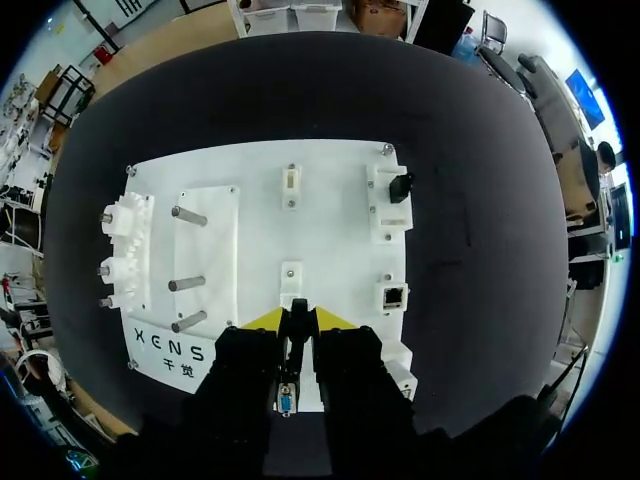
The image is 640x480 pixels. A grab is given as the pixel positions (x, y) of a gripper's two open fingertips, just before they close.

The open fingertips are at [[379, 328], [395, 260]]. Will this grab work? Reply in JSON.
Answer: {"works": true}

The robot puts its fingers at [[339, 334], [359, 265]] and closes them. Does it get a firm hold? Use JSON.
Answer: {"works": false, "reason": "misses"}

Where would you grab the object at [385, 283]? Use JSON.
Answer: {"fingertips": [[374, 322], [400, 267]]}

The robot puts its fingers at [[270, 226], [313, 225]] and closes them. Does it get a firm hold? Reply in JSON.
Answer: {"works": false, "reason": "misses"}

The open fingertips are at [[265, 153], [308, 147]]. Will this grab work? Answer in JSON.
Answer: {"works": false, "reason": "misses"}

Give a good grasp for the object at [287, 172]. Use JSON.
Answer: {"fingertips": [[272, 186], [313, 186]]}

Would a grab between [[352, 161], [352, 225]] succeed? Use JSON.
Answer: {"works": false, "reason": "misses"}

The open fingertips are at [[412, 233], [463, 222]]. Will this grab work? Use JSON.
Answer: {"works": false, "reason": "misses"}

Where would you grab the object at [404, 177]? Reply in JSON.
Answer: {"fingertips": [[360, 169], [423, 216]]}

